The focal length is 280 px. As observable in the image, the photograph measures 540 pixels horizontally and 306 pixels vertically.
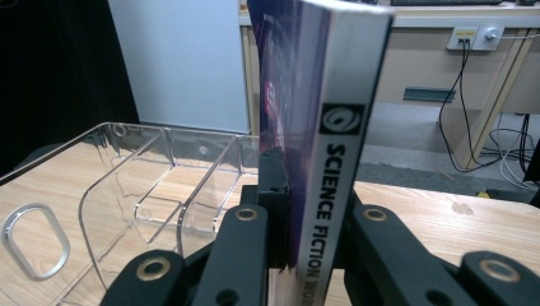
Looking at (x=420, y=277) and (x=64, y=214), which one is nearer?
(x=420, y=277)

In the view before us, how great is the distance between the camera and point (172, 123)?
68.38 inches

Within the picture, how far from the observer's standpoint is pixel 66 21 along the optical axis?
3.931ft

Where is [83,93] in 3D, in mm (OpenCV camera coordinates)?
(-929, -295, 1373)

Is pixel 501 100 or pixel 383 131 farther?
pixel 383 131

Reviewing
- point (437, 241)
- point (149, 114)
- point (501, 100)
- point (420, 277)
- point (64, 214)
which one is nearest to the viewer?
point (420, 277)

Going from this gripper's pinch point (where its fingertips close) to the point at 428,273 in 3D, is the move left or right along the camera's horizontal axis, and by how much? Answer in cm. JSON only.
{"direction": "right", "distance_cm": 2.2}

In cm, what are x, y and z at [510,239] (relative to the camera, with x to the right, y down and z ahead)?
(28.7, 10.3, 32.8)

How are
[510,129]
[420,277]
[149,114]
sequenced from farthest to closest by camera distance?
[149,114] → [510,129] → [420,277]

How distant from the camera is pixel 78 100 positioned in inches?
55.71

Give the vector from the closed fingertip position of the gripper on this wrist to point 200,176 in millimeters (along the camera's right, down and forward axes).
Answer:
(-121, 33, 341)

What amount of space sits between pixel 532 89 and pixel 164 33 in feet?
5.515

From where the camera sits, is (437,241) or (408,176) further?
(408,176)

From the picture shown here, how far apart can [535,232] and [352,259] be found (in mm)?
405

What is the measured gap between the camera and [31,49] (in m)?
1.246

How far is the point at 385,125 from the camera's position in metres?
1.871

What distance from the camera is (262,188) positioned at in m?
0.080

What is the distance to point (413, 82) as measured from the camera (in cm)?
125.8

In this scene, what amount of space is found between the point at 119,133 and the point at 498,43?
138.8cm

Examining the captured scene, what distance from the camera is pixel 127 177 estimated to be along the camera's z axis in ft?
0.904

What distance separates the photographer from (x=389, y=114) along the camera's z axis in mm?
1990

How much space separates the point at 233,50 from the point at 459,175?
4.375ft

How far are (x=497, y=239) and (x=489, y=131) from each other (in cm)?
122.3

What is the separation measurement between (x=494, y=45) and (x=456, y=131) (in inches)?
20.62

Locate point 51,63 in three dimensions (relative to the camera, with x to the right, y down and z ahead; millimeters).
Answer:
(-1052, -433, 1327)

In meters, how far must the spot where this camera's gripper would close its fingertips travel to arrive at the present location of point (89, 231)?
0.187

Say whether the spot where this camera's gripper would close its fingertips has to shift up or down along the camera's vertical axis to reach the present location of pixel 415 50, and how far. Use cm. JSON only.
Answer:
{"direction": "up", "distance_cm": 45.0}
